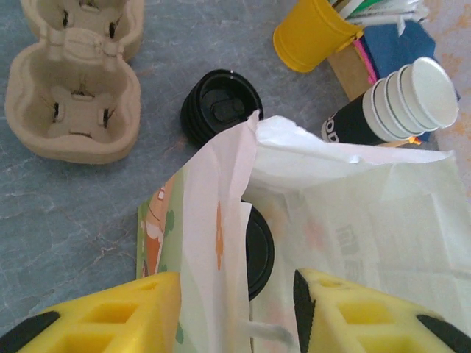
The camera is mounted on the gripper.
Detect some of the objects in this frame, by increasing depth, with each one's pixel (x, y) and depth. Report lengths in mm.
- black plastic cup lid: [260, 248], 243 mm
- cardboard cup carrier: [73, 95], 291 mm
- cardboard cup carrier: [417, 98], 322 mm
- paper cup: [430, 94], 334 mm
- paper cup: [395, 98], 342 mm
- paper cup: [385, 114], 358 mm
- yellow bucket: [313, 30], 405 mm
- blue paper: [388, 51], 487 mm

